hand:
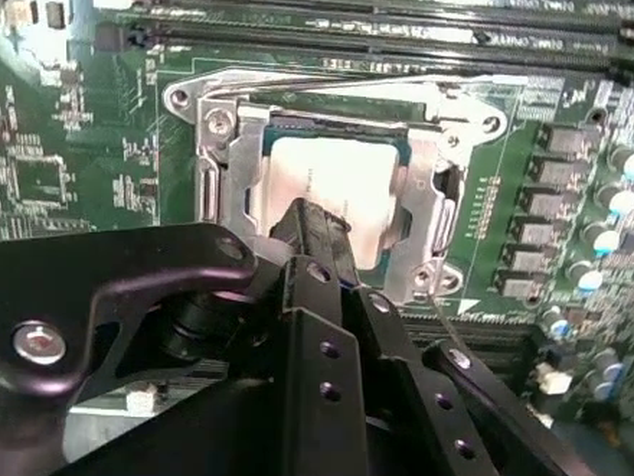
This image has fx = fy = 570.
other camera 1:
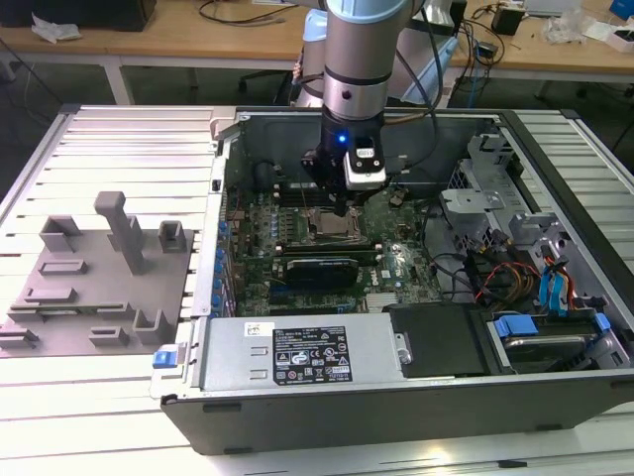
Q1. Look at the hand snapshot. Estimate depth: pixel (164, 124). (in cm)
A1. 17.4

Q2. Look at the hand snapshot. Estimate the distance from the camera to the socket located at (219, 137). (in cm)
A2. 17.2

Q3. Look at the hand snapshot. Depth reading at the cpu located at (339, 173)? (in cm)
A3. 17.7

